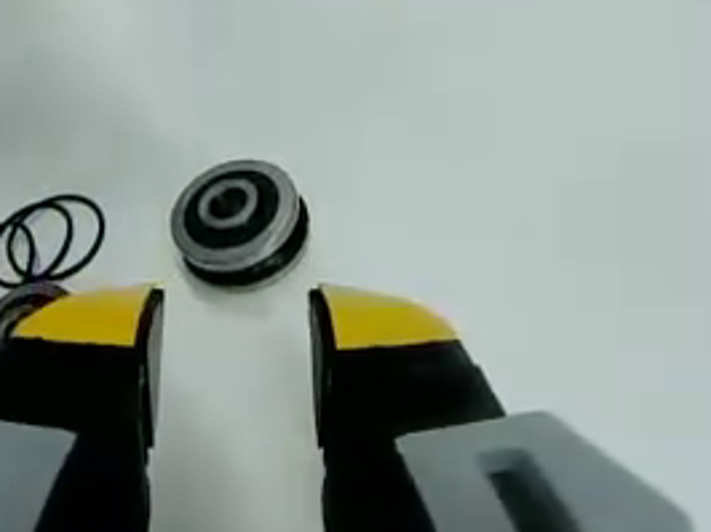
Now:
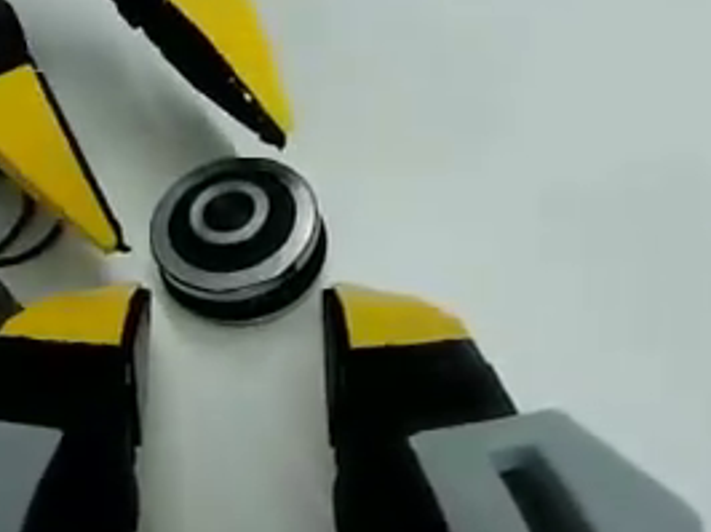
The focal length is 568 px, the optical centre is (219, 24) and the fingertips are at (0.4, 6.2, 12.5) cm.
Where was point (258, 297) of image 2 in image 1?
[259, 263]
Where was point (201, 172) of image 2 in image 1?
[205, 176]
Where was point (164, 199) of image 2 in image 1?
[178, 200]
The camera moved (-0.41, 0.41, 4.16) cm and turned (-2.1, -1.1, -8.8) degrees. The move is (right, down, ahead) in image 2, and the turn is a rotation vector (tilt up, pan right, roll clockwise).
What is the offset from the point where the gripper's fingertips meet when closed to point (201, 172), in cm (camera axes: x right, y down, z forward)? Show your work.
In image 1: (205, 176)
Lens distortion: small
Without the rotation = (205, 176) rotated by (2.1, 1.1, 8.8) degrees = (195, 151)
Parallax in y = 151 − 172 = -21 px
Pixels from centre = 151 − 24 = 127 px
Depth = (focal length × move down − pixels from centre × move ahead) / parallax = (568 × 0.41 − 127 × 4.16) / (-21) = (232.88 − 528.32) / (-21) = -295.44 / (-21) = 14.1 cm
Right of the camera ≈ -0.5 cm
Down from the camera ≈ 3.8 cm
From the fingertips = (right, down, depth) − fingertips = (-0.5, 3.8, 14.1) − (0.4, 6.2, 12.5) = (-0.9, -2.4, 1.6) cm
Would the fingertips close on that exact spot? no
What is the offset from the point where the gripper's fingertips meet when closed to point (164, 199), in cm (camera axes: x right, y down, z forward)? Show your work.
In image 1: (178, 200)
Lens distortion: small
Without the rotation = (178, 200) rotated by (2.1, 1.1, 8.8) degrees = (165, 170)
Parallax in y = 170 − 199 = -29 px
Pixels from centre = 170 − 24 = 146 px
Depth = (focal length × move down − pixels from centre × move ahead) / parallax = (568 × 0.41 − 146 × 4.16) / (-29) = (232.88 − 607.36) / (-29) = -374.48 / (-29) = 12.9 cm
Right of the camera = (x − centre x) × depth / focal length = (164 − 219) × 12.9 / 568 = -1.2 cm
Down from the camera = (y − centre y) × depth / focal length = (199 − 24) × 12.9 / 568 = 4.0 cm
From the fingertips = (right, down, depth) − fingertips = (-1.2, 4.0, 12.9) − (0.4, 6.2, 12.5) = (-1.6, -2.2, 0.4) cm
Would the fingertips close on that exact spot? no
